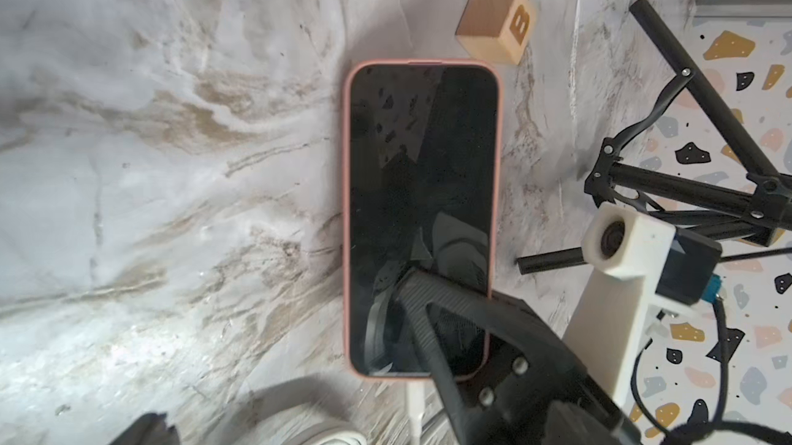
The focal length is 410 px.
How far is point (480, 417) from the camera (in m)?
0.190
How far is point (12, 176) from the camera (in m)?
0.122
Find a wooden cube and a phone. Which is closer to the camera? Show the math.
Wooden cube: pixel (497, 22), depth ≈ 22.5 cm
Phone: pixel (423, 114), depth ≈ 19.2 cm
Compare the depths: 19.2 < 22.5
Closer to the camera: phone
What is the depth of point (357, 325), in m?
0.212
